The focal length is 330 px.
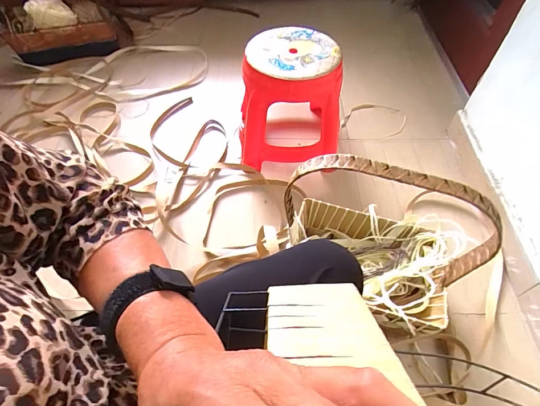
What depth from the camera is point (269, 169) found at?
3.583 feet

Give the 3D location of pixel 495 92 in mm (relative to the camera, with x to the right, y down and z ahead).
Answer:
(671, -330, 987)

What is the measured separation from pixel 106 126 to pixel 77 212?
40.12 inches

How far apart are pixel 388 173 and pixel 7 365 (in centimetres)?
48.4

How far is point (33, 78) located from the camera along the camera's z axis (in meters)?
1.328

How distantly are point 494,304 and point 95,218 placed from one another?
92.5 cm

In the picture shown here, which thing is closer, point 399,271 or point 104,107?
point 399,271

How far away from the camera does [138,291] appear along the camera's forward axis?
0.224 metres

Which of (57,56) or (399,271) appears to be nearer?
(399,271)

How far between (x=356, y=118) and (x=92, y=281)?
1183 millimetres

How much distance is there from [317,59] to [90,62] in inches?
39.64

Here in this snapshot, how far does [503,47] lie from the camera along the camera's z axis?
0.961m

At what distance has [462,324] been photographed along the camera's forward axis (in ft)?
2.599

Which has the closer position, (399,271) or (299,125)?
(399,271)

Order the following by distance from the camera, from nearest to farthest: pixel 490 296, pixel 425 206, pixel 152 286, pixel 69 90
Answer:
pixel 152 286 → pixel 490 296 → pixel 425 206 → pixel 69 90

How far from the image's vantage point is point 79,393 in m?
0.200

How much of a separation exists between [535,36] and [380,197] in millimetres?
558

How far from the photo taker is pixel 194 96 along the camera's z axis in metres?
1.281

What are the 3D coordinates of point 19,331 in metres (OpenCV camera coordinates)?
(-0.131, 0.067, 0.174)

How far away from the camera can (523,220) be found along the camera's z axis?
0.850 m

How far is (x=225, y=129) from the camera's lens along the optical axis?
1179 mm

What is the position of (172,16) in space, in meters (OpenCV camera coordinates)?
(-0.457, -0.872, 1.548)

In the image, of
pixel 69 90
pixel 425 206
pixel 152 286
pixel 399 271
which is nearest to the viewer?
pixel 152 286
